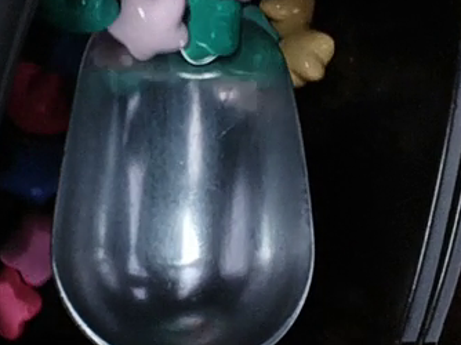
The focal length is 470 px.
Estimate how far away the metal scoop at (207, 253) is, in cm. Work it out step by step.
Real size ≈ 5.8 cm
Edge pixels: (54, 265), (312, 245)
Apparent size = √((312 - 54)² + (265 - 245)²) = 259 px
Depth = focal length × real size / apparent size = 470 × 5.8 / 259 = 10.5 cm
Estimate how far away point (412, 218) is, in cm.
11.3
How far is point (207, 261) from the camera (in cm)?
10.9
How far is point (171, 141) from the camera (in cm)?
12.2
